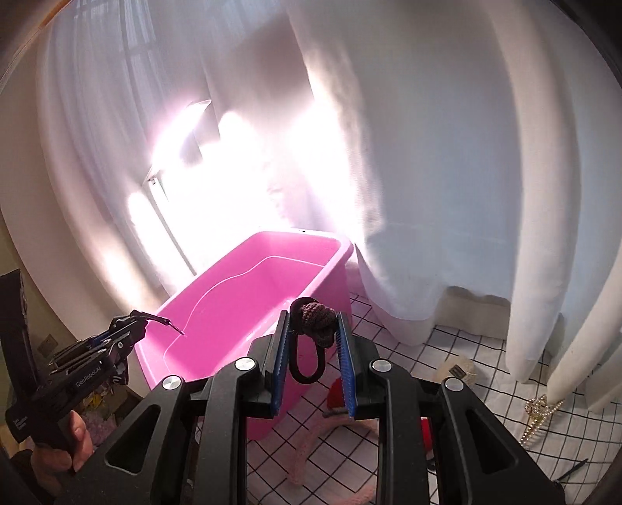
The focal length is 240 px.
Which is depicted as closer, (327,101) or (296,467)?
(327,101)

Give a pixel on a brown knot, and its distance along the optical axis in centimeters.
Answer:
(317, 316), 11.4 centimeters

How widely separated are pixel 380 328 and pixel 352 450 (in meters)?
0.234

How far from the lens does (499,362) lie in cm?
28.2

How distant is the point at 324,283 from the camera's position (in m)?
0.306

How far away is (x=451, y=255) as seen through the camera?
316 mm

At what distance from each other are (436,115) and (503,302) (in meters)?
0.296

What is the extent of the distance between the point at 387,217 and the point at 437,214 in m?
0.076

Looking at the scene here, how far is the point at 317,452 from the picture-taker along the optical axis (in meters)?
0.278

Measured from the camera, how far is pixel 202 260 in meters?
0.623

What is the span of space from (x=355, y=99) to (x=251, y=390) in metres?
0.243

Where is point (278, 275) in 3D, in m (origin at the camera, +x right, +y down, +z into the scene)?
(-0.078, 0.026, 0.540)

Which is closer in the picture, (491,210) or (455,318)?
(491,210)

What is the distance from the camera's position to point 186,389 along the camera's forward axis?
2.51 inches

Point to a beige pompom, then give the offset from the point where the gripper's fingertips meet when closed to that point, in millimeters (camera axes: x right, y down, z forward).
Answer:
(455, 368), offset (208, 116, 150)

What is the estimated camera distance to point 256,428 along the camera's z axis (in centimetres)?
29.1

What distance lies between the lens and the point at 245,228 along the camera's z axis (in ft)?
1.925

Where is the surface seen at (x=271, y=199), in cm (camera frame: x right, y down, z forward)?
(-7.5, -11.8, 42.1)

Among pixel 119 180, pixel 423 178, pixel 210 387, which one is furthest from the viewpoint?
pixel 119 180
